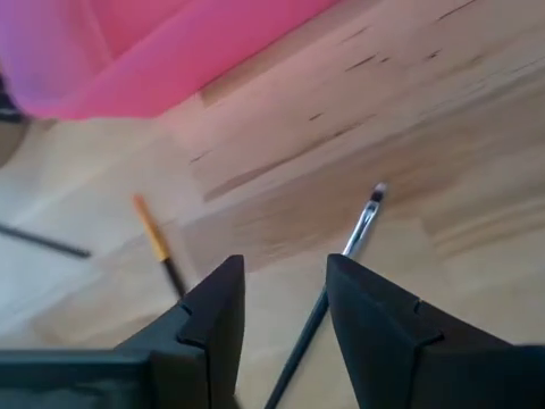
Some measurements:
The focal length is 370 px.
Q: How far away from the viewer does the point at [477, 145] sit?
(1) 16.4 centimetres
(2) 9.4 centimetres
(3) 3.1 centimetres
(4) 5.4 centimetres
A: 1
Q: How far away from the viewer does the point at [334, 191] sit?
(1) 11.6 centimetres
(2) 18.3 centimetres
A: 2
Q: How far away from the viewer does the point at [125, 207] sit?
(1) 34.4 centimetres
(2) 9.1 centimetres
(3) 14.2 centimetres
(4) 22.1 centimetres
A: 4
